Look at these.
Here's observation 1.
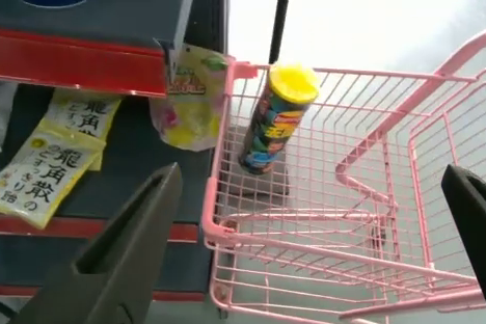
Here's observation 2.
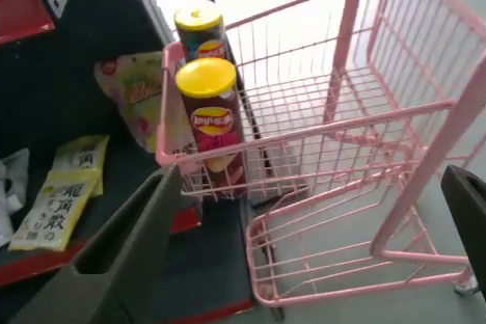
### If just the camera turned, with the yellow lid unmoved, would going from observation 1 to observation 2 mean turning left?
no

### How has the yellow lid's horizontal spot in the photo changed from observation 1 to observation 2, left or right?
left

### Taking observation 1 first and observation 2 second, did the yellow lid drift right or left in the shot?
left

